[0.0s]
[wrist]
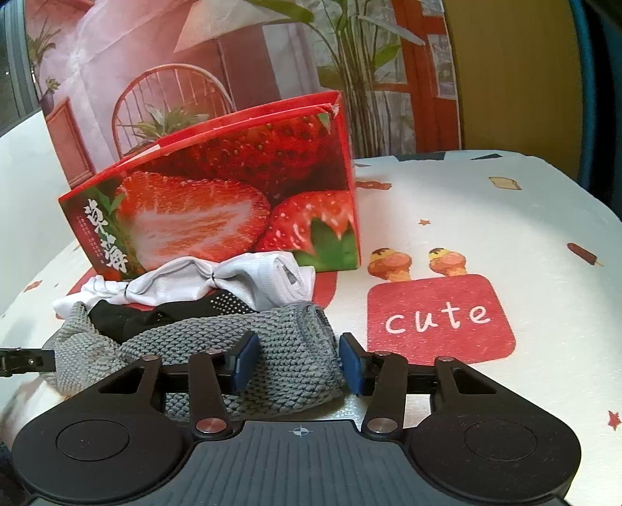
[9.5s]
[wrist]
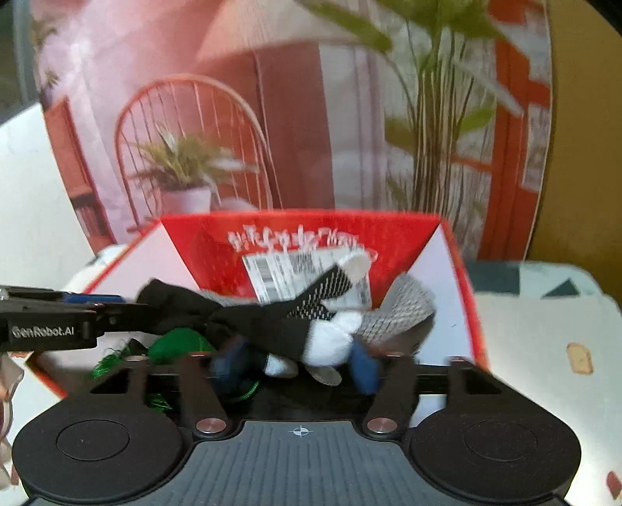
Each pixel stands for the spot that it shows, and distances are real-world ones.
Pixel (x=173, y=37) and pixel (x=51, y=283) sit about 107.4 cm from each other.
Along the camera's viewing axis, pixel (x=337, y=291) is 21.0 cm out.
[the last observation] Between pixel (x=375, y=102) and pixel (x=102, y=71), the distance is 61.9 cm.
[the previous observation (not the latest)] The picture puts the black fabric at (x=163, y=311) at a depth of 18.2 cm.
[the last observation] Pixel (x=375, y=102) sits 39.8 cm from the camera.
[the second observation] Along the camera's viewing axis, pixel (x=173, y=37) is 38.3 cm out.
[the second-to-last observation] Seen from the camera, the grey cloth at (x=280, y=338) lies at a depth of 12.9 cm.
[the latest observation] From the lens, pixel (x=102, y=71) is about 44.3 cm away.
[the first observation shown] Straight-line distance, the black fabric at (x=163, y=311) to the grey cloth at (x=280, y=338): 9.9 cm.
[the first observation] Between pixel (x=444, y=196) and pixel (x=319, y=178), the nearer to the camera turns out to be pixel (x=319, y=178).
